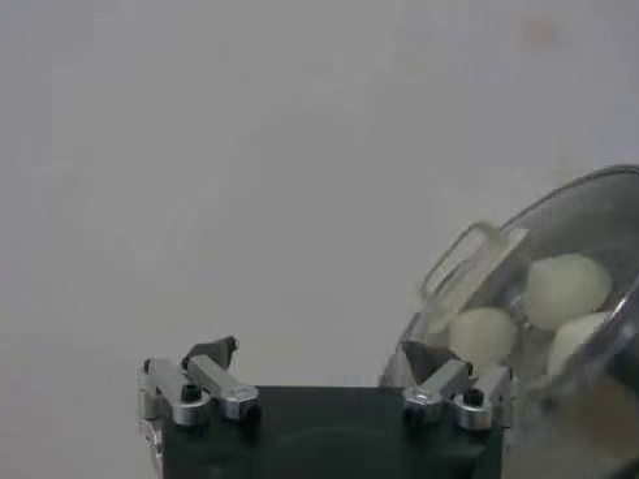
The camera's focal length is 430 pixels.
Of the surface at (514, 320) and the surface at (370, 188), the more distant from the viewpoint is the surface at (370, 188).
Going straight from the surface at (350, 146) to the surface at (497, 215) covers 24.9 centimetres.
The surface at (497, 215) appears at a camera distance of 66.5 centimetres.
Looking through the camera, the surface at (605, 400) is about 24.9 centimetres away.
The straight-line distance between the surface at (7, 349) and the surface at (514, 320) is 70.9 centimetres.
